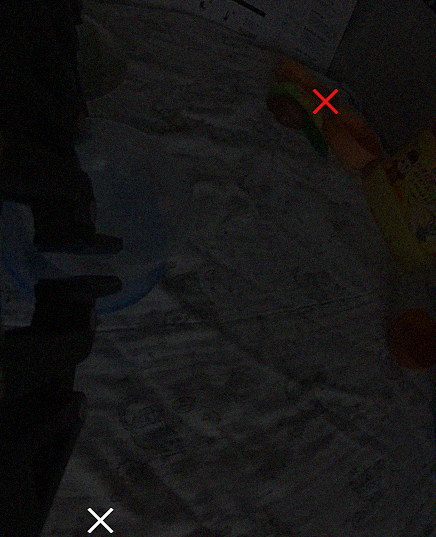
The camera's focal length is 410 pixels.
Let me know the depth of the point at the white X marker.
18.6 centimeters.
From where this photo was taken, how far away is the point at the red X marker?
57.0 centimeters.
